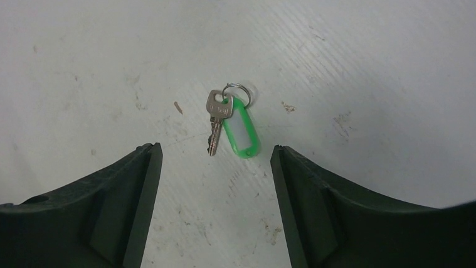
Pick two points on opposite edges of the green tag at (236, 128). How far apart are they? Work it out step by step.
Physical size ≈ 2.2 cm
Edges: (226, 133), (251, 123)
Size in the image = √((251 − 226)² + (133 − 123)²) = 27 px
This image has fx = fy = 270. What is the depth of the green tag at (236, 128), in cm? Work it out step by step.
Depth = focal length × physical size / size in the image = 270 × 2.2 / 27 = 22.0 cm
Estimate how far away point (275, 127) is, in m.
0.20
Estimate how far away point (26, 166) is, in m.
0.32
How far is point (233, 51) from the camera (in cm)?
21.1
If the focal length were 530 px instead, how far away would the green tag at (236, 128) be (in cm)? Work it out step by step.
Depth = focal length × physical size / size in the image = 530 × 2.2 / 27 = 43.2 cm
